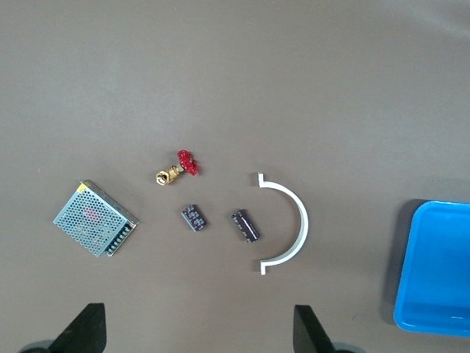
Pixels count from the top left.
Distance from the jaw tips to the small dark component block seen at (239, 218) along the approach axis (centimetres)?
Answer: 44.2 centimetres
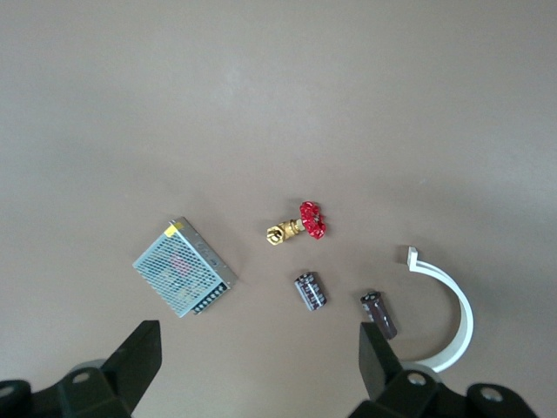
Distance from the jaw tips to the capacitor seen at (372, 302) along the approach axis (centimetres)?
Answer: 28.3 centimetres
